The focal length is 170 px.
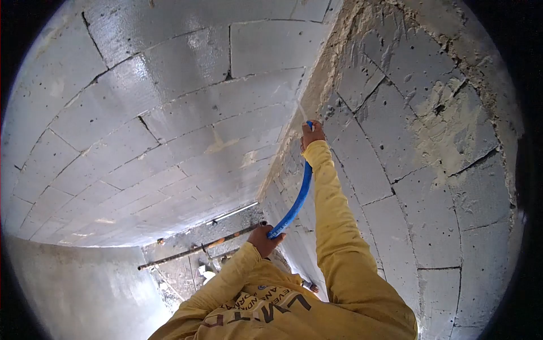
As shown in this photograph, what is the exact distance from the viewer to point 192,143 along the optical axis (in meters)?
0.716

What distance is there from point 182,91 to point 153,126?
0.576 ft

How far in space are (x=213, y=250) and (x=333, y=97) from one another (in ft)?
9.337

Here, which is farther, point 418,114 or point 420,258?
point 420,258

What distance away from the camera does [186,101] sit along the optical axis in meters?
0.479

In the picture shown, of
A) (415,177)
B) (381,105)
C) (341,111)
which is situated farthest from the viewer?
(341,111)

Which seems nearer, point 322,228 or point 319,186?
point 322,228

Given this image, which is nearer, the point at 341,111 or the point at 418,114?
the point at 418,114

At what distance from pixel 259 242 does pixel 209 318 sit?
9.35 inches

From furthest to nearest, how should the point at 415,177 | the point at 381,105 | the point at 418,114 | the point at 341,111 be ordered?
1. the point at 341,111
2. the point at 381,105
3. the point at 415,177
4. the point at 418,114

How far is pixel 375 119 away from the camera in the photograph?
1.414 ft

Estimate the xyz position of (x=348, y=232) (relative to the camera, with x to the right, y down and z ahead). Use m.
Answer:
(0.172, 0.111, 0.315)

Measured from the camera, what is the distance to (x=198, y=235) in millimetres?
2666

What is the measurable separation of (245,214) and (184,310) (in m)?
2.603

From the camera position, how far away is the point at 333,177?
385mm

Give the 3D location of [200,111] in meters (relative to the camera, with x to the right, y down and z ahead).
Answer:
(-0.227, -0.237, 0.559)

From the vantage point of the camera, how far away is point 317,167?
1.361 feet

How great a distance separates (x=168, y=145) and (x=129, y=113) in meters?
0.259

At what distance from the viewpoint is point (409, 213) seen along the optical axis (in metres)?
0.396

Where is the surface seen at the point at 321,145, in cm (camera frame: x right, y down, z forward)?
(14.5, -8.2, 42.0)

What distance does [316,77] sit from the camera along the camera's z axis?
581mm

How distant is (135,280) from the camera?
174.7 centimetres

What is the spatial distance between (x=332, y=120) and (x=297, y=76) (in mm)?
223
